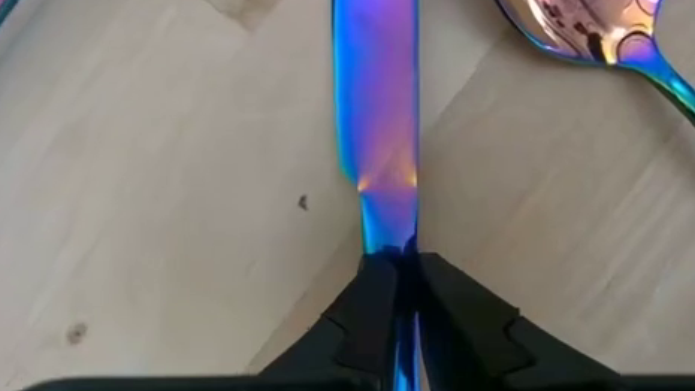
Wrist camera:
Please report the distance between the lens and point column 259, row 366. A rough figure will do.
About 12 cm
Find the depth of point column 218, row 115. A rough figure will do.
About 12 cm
Looking at this photo, what's the depth of point column 305, row 54? A rough figure will do.
About 12 cm
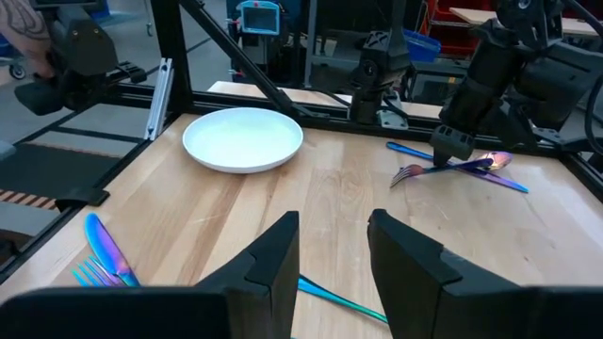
Please report the distance between the lens and point column 160, row 134. A rough figure will do.
About 54 cm
Find the depth of point column 358, row 29. A rough figure will do.
About 308 cm
Looking at this photo, what's the depth of point column 521, row 264? A rough figure will do.
About 35 cm
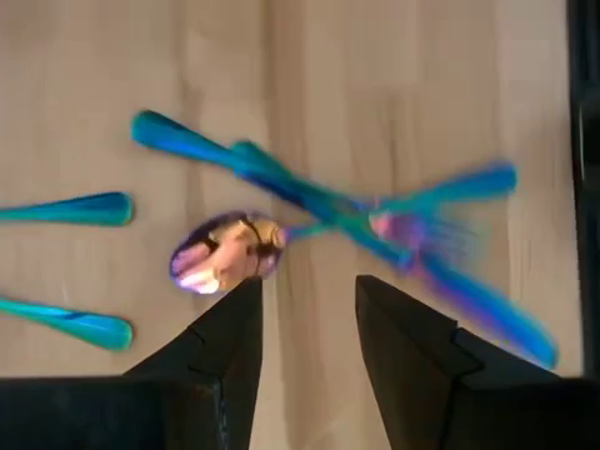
Please report the distance between the lens and point column 318, row 180. A rough figure will do.
About 24 cm
Find the depth of point column 45, row 309. A rough figure will do.
About 21 cm
Looking at this photo, what's the depth of point column 73, row 311? A rough figure will do.
About 22 cm
